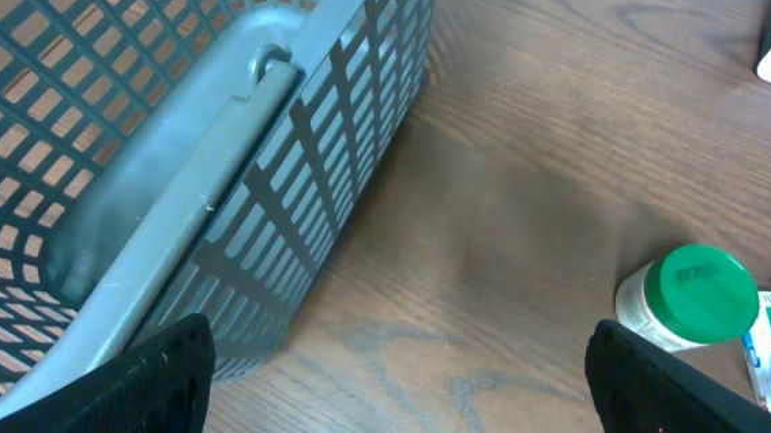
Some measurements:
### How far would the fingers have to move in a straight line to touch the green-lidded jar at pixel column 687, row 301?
Roughly 0.284 m.

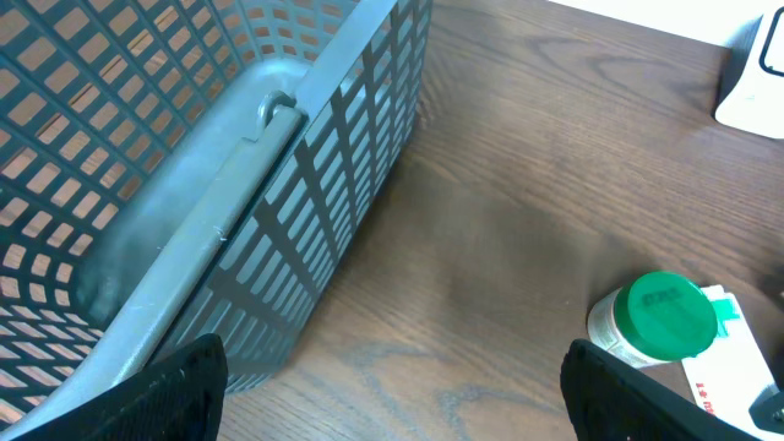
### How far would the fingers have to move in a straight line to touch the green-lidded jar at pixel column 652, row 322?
Roughly 0.284 m.

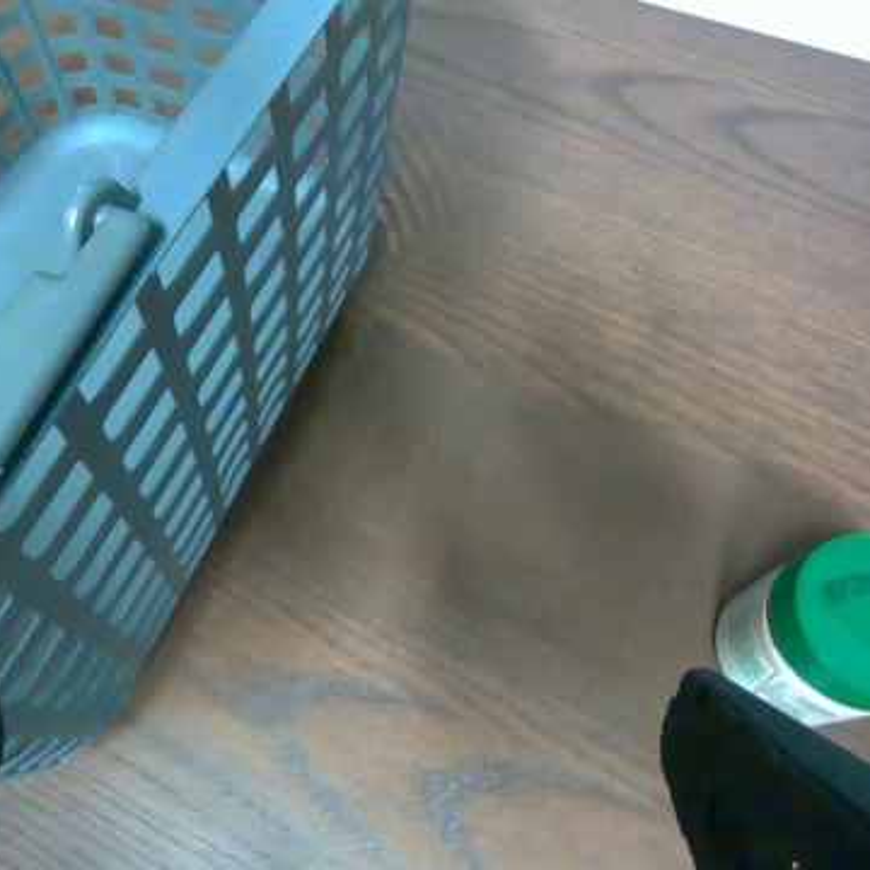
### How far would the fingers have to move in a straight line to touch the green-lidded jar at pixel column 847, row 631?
Roughly 0.285 m.

